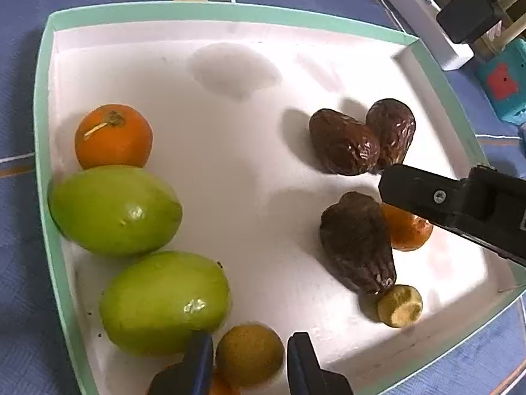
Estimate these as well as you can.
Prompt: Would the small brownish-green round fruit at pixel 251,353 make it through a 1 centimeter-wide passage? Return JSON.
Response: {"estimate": false}

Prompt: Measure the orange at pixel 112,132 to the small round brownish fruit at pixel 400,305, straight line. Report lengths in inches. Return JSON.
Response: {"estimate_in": 6.4}

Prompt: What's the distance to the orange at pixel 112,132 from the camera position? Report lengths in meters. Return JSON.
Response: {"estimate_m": 0.140}

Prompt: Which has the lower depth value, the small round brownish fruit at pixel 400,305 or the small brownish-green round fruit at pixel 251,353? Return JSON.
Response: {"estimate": "small brownish-green round fruit"}

